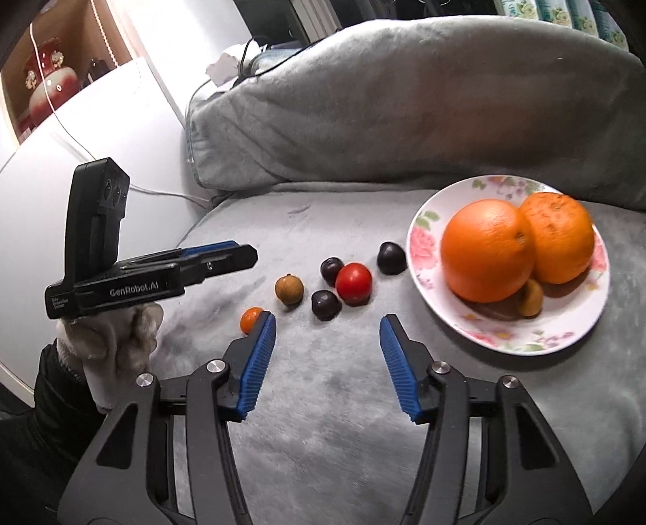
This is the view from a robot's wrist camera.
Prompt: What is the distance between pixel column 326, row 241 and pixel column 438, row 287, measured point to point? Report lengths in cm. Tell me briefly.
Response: They're about 14.2 cm apart.

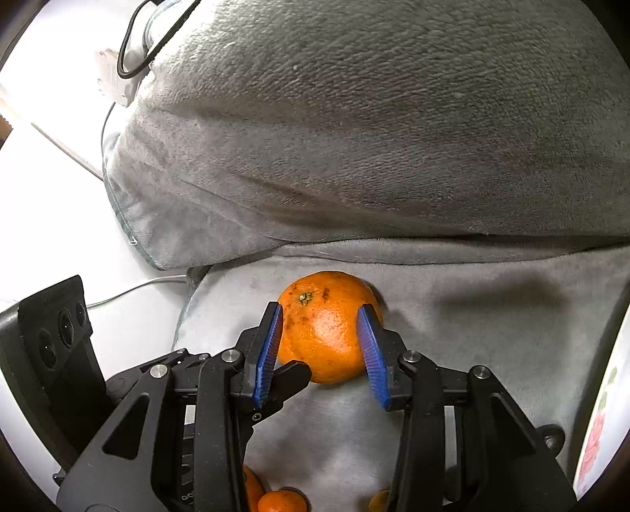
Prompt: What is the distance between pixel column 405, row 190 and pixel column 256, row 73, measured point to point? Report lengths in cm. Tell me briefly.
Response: They're about 7.8 cm apart.

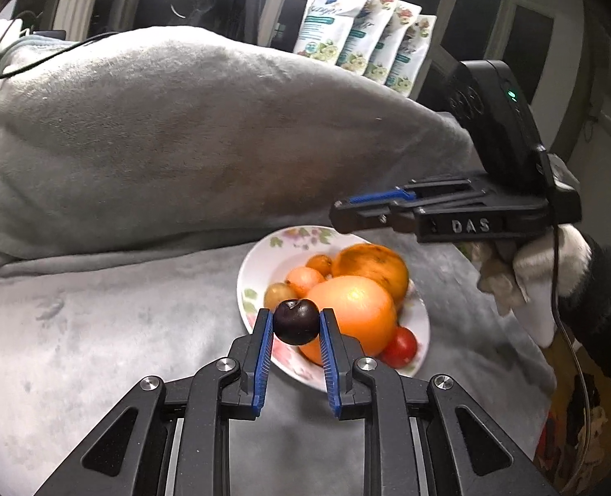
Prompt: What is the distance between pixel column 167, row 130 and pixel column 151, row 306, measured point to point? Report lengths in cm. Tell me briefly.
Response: They're about 13.9 cm apart.

